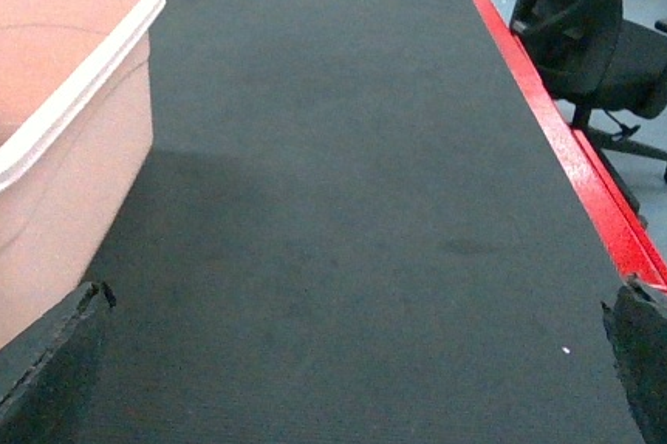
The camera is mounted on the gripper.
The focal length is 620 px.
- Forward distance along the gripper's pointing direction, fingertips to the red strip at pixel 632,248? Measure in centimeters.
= 28.2
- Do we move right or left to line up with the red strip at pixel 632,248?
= right
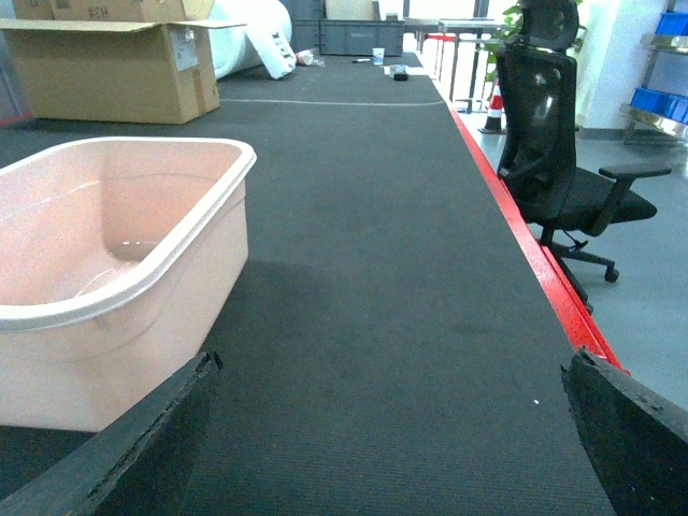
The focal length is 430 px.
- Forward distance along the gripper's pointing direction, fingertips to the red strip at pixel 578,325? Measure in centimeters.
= 29.2
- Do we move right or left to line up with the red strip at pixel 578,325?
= right
